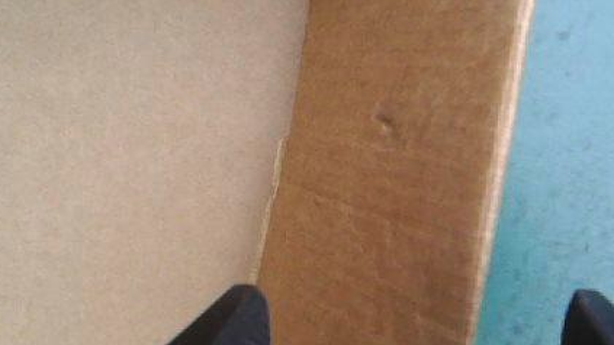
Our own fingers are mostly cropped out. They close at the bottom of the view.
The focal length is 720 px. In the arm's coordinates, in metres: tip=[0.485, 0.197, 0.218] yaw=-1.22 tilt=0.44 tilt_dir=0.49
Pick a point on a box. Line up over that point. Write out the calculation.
Box: pixel (235, 54)
Where the gripper would land: (430, 270)
Gap right in the picture ≈ -0.071 m
Gap up in the picture ≈ 0.075 m
Picture right, in the arm's axes = (cos(yaw), sin(yaw)) = (cos(-1.22), sin(-1.22)) = (0.344, -0.939)
Picture up, in the arm's axes = (-sin(yaw), cos(yaw)) = (0.939, 0.344)
Move = gap right · picture right + gap up · picture up = -0.071 · (0.344, -0.939) + 0.075 · (0.939, 0.344) = (0.046, 0.092) m
Target = tip + move = (0.485, 0.197) + (0.046, 0.092) = (0.531, 0.289) m
Length of the move = √(0.046² + 0.092²) = 0.103 m
Lined up before moving (within 0.02 m)? 0.103 ≥ 0.02, so no
